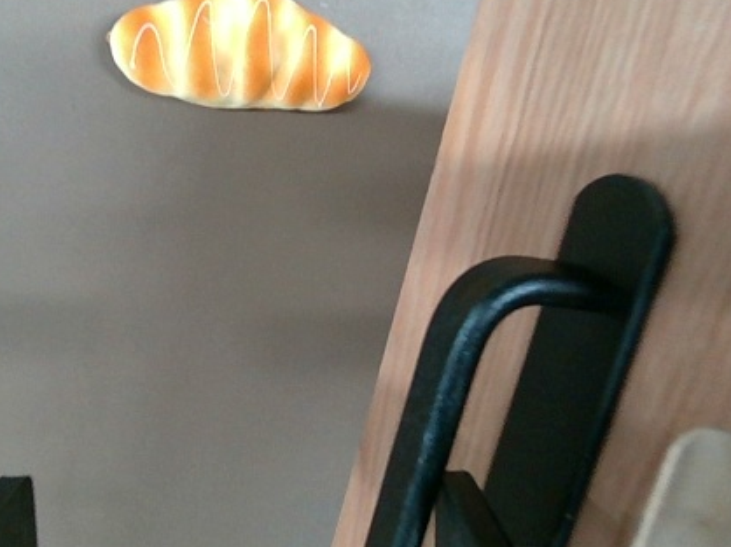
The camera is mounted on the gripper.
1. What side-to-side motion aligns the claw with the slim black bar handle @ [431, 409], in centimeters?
right 4.2cm
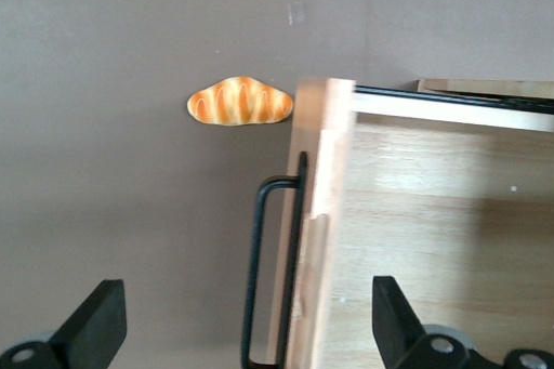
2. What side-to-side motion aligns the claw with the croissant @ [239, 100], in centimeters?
left 3.3cm
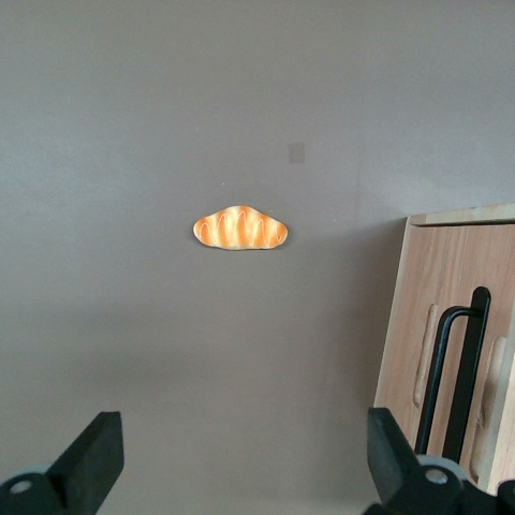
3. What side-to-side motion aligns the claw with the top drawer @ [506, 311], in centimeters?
right 20.1cm
